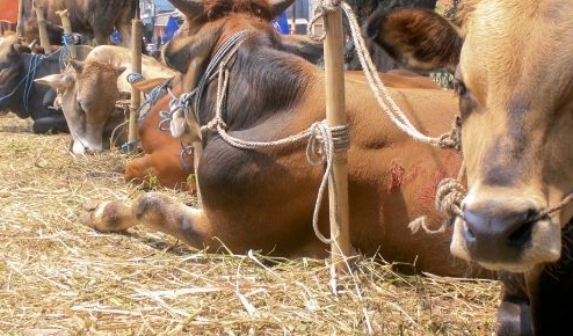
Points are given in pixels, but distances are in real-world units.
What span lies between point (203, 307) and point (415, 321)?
3.48 ft

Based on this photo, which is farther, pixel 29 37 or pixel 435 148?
pixel 29 37

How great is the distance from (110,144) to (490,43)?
303 inches

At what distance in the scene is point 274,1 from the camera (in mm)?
6176

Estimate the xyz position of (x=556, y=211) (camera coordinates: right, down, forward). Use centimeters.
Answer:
(85, 14, 277)

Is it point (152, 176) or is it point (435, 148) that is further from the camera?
point (152, 176)

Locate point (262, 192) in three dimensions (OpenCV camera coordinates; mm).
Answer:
(-132, 140, 5043)

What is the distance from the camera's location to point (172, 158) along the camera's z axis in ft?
25.1

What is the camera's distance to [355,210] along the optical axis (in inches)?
193

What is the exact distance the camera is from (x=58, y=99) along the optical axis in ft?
37.1

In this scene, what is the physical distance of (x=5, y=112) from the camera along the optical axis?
13.9 m

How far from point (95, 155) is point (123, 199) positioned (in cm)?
321

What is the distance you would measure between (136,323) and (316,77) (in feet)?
6.60

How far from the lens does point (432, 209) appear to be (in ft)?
15.2

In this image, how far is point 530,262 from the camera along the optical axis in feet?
8.71

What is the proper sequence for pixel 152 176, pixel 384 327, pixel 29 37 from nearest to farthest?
pixel 384 327 → pixel 152 176 → pixel 29 37

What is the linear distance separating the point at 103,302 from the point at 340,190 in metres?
1.31

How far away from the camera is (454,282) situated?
4.66 m

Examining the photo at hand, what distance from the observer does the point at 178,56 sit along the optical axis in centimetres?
590

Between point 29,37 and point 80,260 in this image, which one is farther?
point 29,37

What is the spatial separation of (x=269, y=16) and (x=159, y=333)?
2870mm

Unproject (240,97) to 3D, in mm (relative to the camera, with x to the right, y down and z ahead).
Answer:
(-281, -434, 5562)

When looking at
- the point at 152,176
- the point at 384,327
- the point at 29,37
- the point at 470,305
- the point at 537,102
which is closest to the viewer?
the point at 537,102
